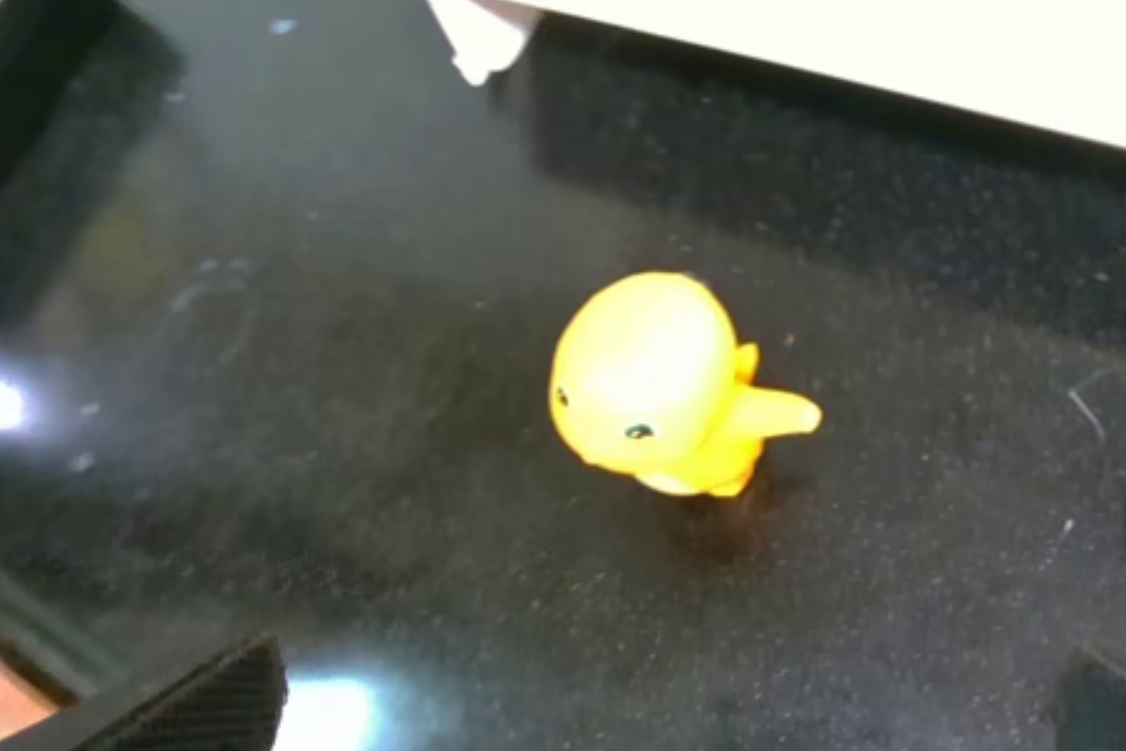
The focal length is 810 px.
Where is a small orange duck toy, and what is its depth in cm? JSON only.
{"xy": [673, 387], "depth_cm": 26.0}
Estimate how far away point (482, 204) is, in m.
0.46
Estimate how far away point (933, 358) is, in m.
0.37
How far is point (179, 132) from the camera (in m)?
0.52
